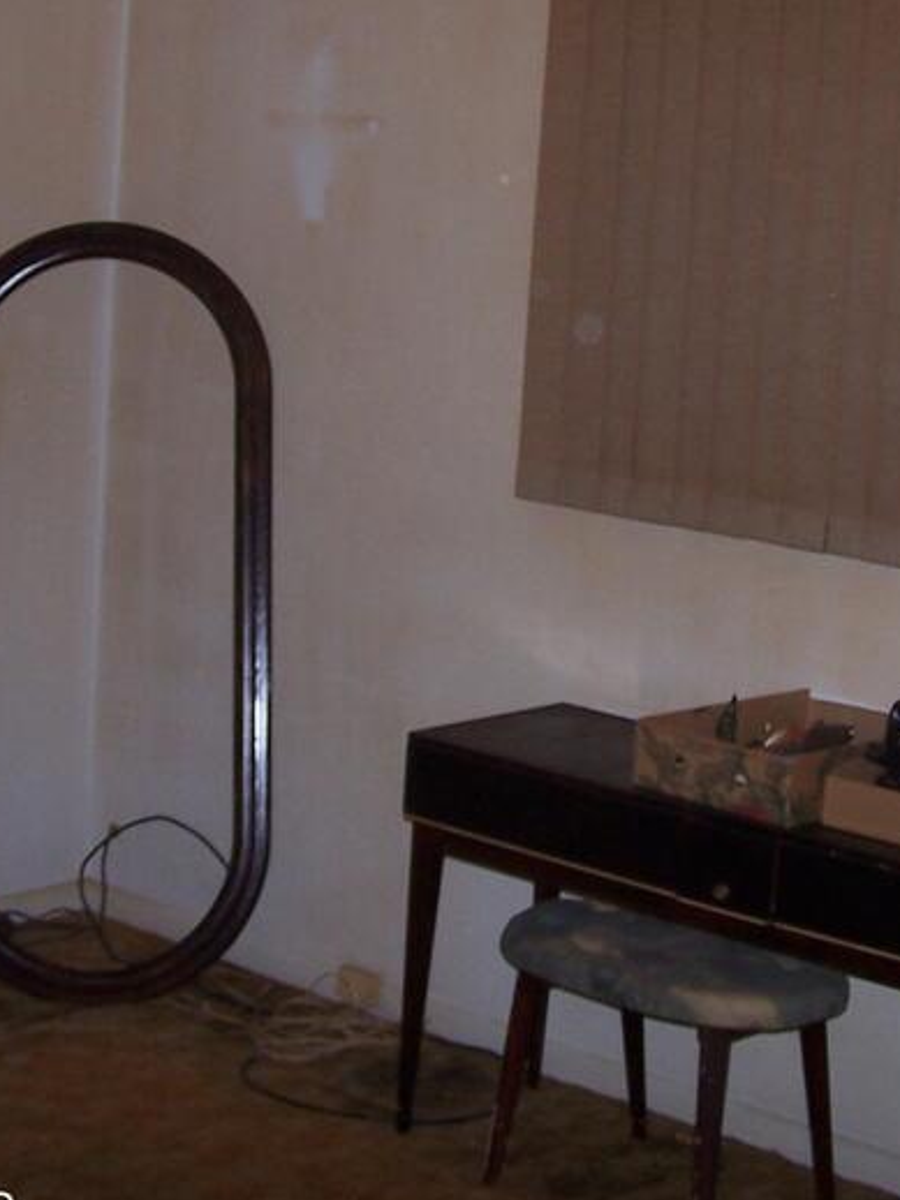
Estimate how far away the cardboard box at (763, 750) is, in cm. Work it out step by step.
Edges: (636, 721), (837, 767)
Physical size: about 32.1 cm
Size in the image = sqrt((837 - 636)^2 + (767 - 721)^2) = 206 px
Focal length: about 2600 px
Depth = focal length * physical size / size in the image = 2600 * 32.1 / 206 = 405.1 cm
